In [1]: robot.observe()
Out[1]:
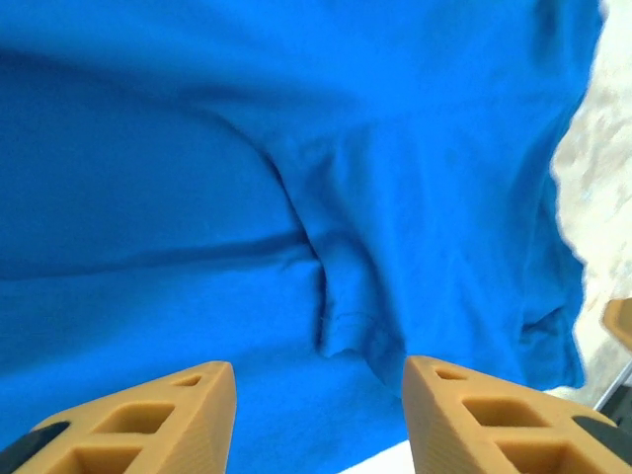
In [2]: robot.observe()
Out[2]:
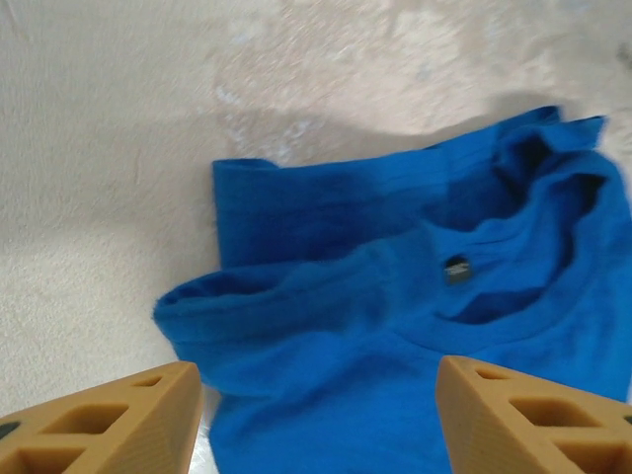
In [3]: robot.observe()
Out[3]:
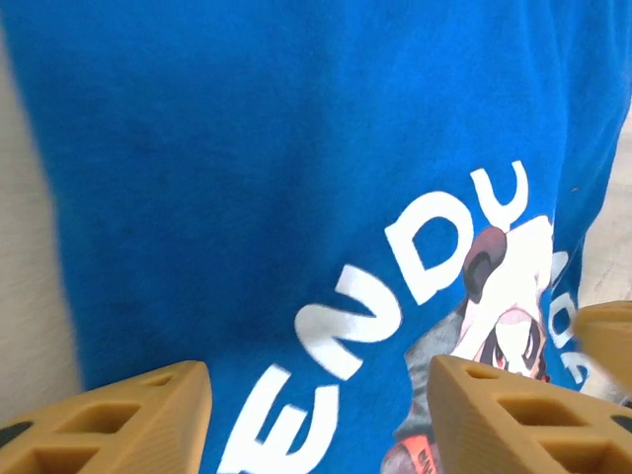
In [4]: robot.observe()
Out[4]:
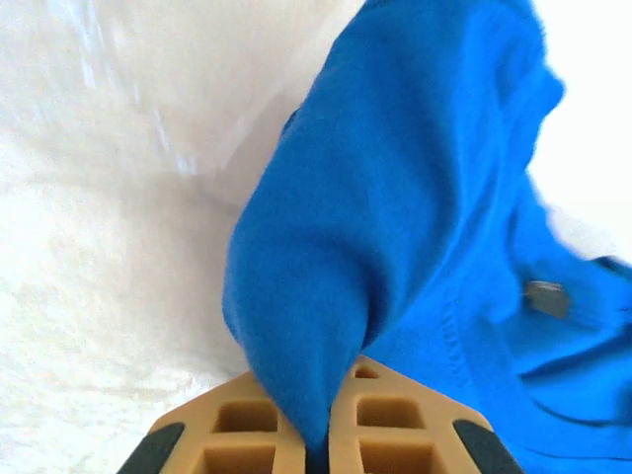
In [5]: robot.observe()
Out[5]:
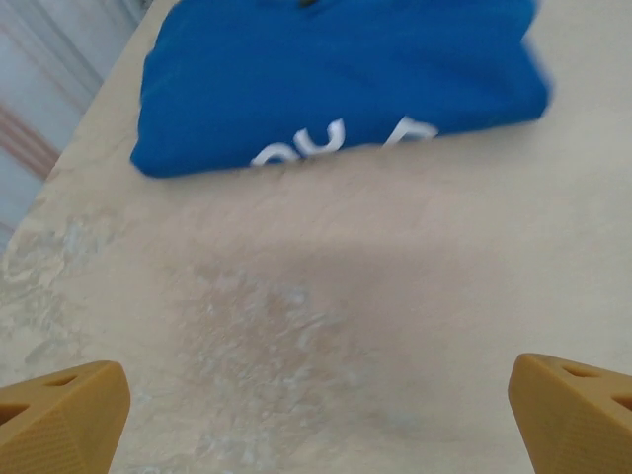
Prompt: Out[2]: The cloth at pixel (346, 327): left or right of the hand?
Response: right

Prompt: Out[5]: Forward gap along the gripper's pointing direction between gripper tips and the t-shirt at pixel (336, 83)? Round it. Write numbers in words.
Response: eighteen centimetres

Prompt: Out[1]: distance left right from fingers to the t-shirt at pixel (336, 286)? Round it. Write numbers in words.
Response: one centimetre right

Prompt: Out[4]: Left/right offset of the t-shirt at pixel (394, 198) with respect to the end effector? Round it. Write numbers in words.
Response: two centimetres right

